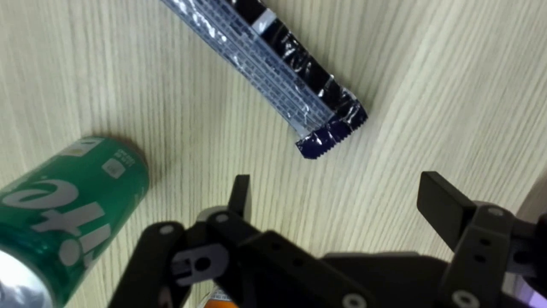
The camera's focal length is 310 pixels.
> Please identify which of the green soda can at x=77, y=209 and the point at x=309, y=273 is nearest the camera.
The point at x=309, y=273, by the look of it.
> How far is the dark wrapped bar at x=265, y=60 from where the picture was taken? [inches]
It's about 7 in away.
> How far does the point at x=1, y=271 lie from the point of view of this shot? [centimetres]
Looks like 12 cm.
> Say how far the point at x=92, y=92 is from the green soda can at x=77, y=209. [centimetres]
Approximately 8 cm.
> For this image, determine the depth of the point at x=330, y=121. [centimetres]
About 19 cm.
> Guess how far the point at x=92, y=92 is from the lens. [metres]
Its depth is about 0.19 m.
